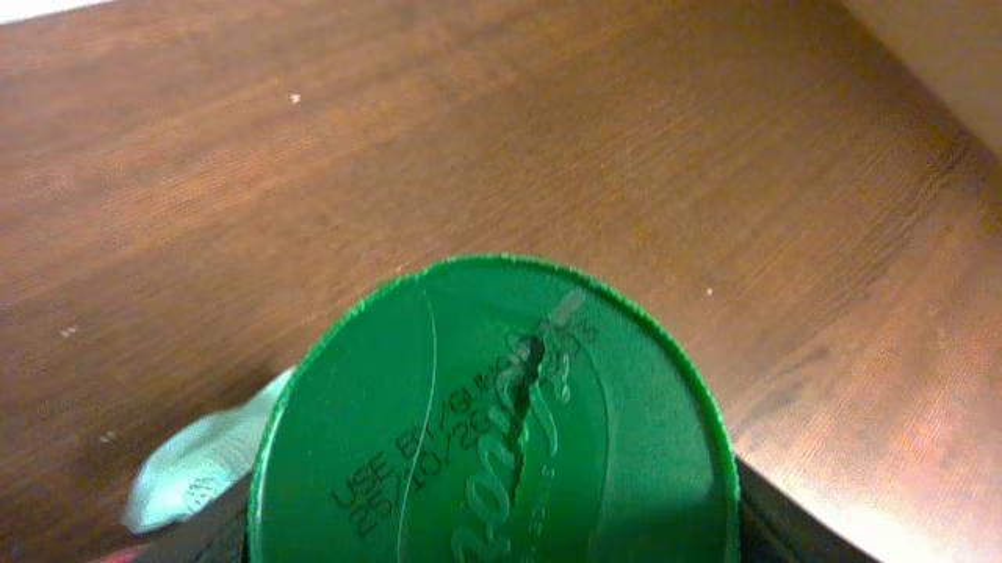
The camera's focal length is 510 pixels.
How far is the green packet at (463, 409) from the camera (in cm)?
6.8
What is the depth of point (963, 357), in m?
0.378
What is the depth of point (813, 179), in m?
0.408
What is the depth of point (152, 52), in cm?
27.8
